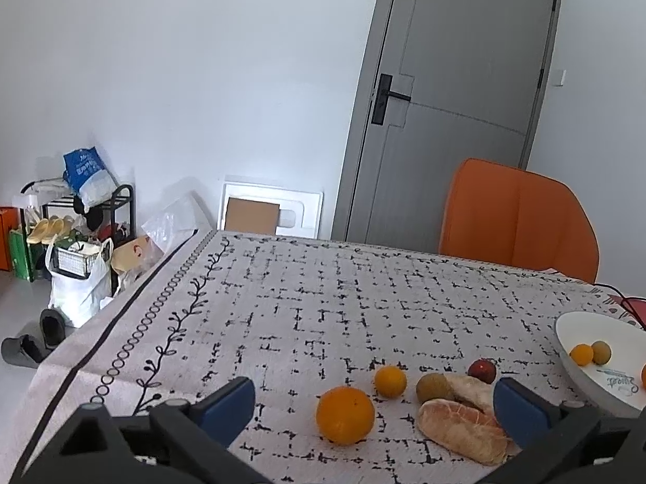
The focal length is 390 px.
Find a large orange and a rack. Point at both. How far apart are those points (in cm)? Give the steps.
Large orange: at (346, 412), depth ~ 23.4 cm
Rack: at (122, 195), depth ~ 152.9 cm
Gap in the image plane ~ 129.7 cm
Depth gap = 152.9 - 23.4 = 129.5 cm
Straight-line distance = sqrt(gap in the image plane**2 + depth gap**2) = sqrt(129.7**2 + 129.5**2) = 183.3 cm
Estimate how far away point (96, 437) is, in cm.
7.3
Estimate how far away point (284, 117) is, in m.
1.565
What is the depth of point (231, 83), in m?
1.457
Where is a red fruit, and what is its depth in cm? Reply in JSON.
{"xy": [482, 370], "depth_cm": 31.8}
